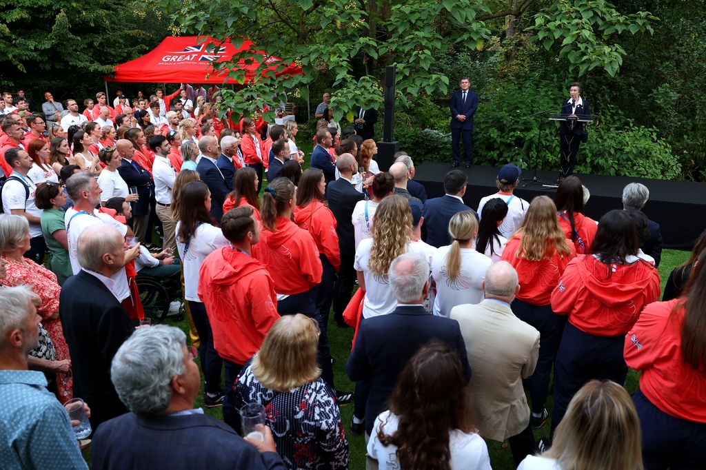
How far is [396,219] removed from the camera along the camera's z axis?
3.78 meters

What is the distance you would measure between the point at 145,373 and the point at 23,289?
0.89m

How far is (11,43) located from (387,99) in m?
15.6

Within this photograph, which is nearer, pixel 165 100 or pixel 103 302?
pixel 103 302

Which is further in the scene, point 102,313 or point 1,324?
point 102,313

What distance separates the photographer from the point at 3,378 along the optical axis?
80.7 inches

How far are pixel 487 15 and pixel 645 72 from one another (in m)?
4.05

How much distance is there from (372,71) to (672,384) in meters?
11.2

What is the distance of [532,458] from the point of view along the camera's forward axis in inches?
78.7

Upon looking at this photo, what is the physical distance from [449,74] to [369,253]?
1432cm

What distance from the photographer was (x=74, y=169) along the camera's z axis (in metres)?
5.85

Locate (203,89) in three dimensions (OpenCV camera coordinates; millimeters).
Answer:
(-4479, -4355, 17172)

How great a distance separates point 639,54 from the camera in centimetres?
1288

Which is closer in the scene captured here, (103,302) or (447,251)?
(103,302)

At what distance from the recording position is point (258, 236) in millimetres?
3596

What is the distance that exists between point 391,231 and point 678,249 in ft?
21.8

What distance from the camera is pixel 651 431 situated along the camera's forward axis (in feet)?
8.87

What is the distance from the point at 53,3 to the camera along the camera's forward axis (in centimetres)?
1914

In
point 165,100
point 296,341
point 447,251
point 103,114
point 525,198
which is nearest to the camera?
point 296,341

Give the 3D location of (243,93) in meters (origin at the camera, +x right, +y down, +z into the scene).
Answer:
(-1.91, -2.48, 10.01)

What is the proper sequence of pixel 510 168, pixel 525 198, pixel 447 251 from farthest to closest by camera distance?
pixel 525 198, pixel 510 168, pixel 447 251

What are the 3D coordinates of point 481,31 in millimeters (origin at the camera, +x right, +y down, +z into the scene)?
(2240, -3549, 9969)

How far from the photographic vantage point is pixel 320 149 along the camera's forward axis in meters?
7.54
